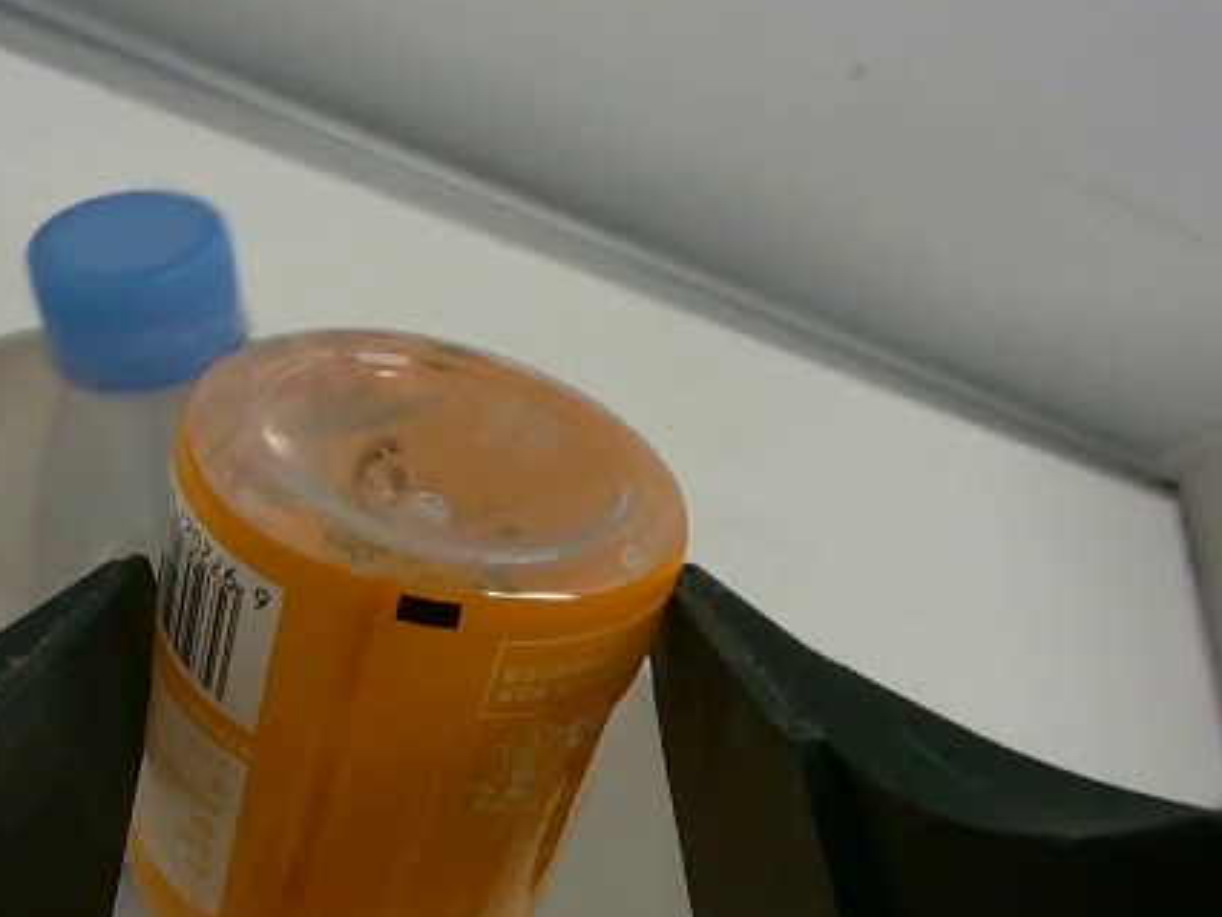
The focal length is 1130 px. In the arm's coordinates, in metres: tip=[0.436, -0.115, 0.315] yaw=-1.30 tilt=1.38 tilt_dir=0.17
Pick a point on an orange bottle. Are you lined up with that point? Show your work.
Orange bottle: pixel (386, 679)
Spot straight below the gripper: (402, 589)
Gap right in the picture ≈ -0.015 m
Gap up in the picture ≈ -0.021 m
Picture right, in the arm's axes = (cos(yaw), sin(yaw)) = (cos(-1.30), sin(-1.30)) = (0.267, -0.964)
Picture up, in the arm's axes = (-sin(yaw), cos(yaw)) = (0.964, 0.267)
Move = gap right × picture right + gap up × picture up = -0.015 × (0.267, -0.964) + (-0.021) × (0.964, 0.267) = (-0.024, 0.009) m
Goal = tip + move = (0.436, -0.115) + (-0.024, 0.009) = (0.412, -0.106) m
Distance to move = √((-0.024)² + 0.009²) = 0.026 m
Lined up (within 0.02 m)? 0.026 ≥ 0.02, so no
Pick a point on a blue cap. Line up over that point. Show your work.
Blue cap: pixel (133, 288)
Spot straight below the gripper: (402, 589)
Gap right in the picture ≈ -0.037 m
Gap up in the picture ≈ 0.047 m
Picture right, in the arm's axes = (cos(yaw), sin(yaw)) = (cos(-1.30), sin(-1.30)) = (0.267, -0.964)
Picture up, in the arm's axes = (-sin(yaw), cos(yaw)) = (0.964, 0.267)
Move = gap right × picture right + gap up × picture up = -0.037 × (0.267, -0.964) + 0.047 × (0.964, 0.267) = (0.035, 0.048) m
Goal = tip + move = (0.436, -0.115) + (0.035, 0.048) = (0.471, -0.067) m
Distance to move = √(0.035² + 0.048²) = 0.059 m
Lined up to begin with (within 0.02 m)? 0.059 ≥ 0.02, so no
